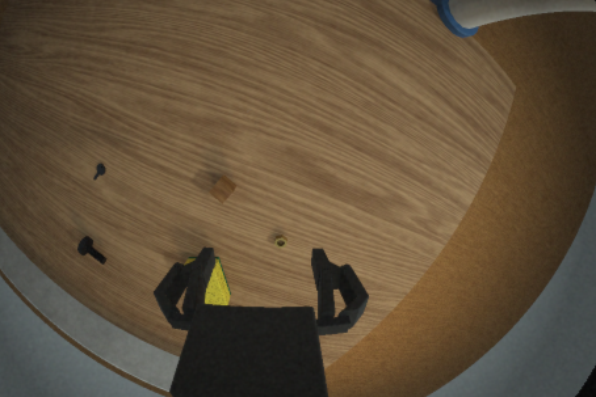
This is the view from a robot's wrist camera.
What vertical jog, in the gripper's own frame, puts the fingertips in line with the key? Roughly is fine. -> 21 mm up
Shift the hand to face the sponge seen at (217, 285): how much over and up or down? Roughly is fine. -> 93 mm left and 181 mm down
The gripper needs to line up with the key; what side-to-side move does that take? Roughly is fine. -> 323 mm left
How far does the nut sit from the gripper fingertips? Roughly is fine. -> approximately 207 mm
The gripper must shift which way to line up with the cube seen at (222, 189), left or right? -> left
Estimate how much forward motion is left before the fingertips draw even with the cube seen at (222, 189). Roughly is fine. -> approximately 158 mm
